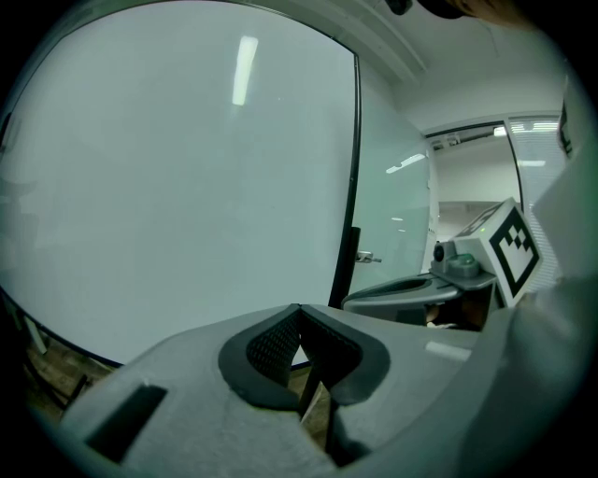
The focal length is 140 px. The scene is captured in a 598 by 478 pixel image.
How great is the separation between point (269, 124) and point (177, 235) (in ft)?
0.89

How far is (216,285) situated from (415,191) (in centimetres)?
148.3

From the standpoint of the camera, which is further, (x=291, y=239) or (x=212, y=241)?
(x=291, y=239)

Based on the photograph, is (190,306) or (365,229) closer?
(190,306)

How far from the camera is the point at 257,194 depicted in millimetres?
246

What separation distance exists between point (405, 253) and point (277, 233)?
1.22m

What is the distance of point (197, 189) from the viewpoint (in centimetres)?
20.0

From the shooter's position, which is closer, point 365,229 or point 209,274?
point 209,274

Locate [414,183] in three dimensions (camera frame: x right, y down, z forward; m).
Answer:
(1.003, -0.477, 0.994)

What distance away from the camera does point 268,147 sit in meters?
0.24

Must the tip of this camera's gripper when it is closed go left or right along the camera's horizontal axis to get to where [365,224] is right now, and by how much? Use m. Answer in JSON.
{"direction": "right", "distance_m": 0.434}

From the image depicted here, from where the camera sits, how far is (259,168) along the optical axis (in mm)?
242

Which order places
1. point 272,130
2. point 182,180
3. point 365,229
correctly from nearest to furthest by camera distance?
point 182,180 < point 272,130 < point 365,229

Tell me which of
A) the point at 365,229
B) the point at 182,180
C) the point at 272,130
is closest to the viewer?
the point at 182,180

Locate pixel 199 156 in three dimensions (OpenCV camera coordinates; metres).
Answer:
(-0.173, -0.140, 0.192)

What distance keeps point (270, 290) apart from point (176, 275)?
0.18 metres

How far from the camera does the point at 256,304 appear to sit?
26.5cm

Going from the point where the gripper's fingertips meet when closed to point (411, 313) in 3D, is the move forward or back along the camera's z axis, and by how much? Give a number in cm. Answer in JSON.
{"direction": "back", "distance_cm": 2.3}

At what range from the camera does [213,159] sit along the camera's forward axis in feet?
0.67

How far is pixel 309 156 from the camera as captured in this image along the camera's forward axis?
0.27 meters

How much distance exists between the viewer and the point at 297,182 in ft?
0.88

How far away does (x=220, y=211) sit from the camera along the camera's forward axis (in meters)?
0.22

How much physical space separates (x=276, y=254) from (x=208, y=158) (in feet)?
0.71

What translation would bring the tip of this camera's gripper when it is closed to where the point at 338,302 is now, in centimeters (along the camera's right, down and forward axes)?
(7.0, 7.7, 15.5)

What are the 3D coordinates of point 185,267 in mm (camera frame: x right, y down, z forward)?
(-200, 52, 204)

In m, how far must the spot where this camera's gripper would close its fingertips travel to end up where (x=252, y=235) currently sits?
0.18

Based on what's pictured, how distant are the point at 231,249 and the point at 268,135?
0.23 m
